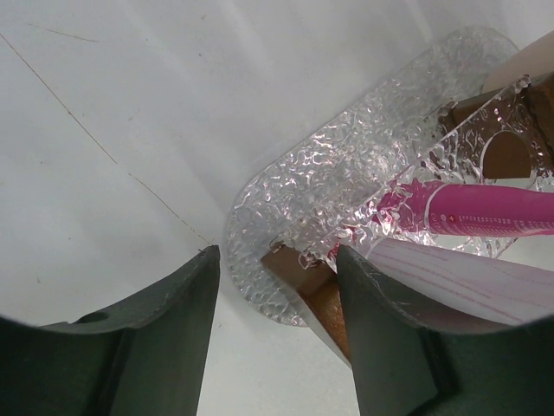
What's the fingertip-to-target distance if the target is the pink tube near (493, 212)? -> The gap from the gripper tips to the pink tube near (493, 212) is around 9.7 cm.
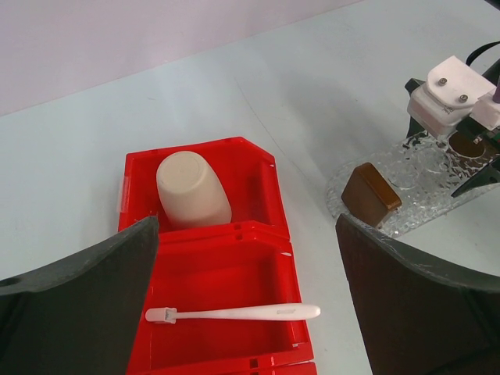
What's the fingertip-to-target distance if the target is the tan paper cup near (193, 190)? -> The gap from the gripper tips to the tan paper cup near (193, 190) is around 18.9 cm.
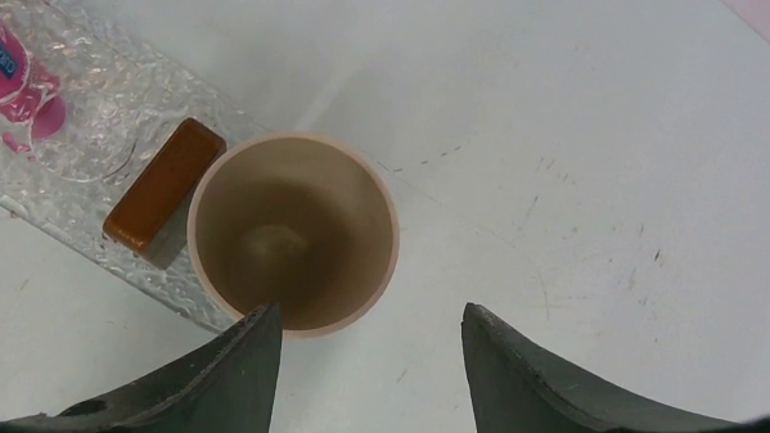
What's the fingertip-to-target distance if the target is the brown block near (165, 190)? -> The gap from the gripper tips to the brown block near (165, 190) is around 11.1 cm.
